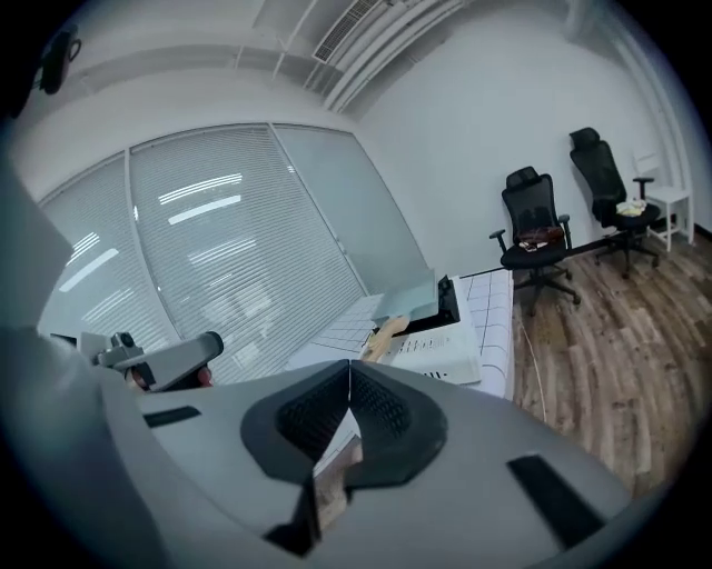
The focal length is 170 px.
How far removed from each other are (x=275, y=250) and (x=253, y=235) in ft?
0.510

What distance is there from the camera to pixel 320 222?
45.02 inches

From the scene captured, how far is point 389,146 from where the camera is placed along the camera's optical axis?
1709 millimetres

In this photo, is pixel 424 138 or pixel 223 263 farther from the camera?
pixel 424 138

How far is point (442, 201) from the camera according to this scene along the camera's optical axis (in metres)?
1.699

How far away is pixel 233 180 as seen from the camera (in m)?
0.819

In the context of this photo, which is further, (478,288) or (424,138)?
(424,138)

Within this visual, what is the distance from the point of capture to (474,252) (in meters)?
1.729

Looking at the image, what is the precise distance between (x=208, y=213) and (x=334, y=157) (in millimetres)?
1217

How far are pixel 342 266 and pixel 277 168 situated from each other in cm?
86.8

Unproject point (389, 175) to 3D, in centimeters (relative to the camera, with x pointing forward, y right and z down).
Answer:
(180.5, 41.0, -128.4)

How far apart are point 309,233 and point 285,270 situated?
0.309 meters

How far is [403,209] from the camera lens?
73.25 inches

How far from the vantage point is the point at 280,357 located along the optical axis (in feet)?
2.614

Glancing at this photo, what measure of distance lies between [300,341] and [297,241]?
598 millimetres

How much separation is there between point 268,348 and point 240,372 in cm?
18.3

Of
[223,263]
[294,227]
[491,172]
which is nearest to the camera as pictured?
[223,263]

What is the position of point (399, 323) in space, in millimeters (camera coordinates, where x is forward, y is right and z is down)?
(300, 81, 77)

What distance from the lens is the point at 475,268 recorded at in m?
1.797

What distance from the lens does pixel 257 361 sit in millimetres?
722

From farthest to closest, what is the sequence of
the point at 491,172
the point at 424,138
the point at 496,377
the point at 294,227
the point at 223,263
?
the point at 424,138, the point at 491,172, the point at 294,227, the point at 223,263, the point at 496,377

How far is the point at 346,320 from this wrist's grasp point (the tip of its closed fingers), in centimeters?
78.7

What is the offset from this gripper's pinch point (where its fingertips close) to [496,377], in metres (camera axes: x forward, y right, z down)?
(0.113, 0.252, 0.113)

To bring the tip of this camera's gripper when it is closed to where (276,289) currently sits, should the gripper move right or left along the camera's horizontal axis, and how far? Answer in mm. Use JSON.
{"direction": "left", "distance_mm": 424}

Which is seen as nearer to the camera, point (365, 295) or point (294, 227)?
point (294, 227)

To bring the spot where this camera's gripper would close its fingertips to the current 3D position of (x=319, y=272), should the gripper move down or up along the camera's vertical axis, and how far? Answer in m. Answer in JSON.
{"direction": "up", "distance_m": 0.111}

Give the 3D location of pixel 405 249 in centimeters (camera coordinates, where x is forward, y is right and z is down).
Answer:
(170.0, 51.8, -33.9)
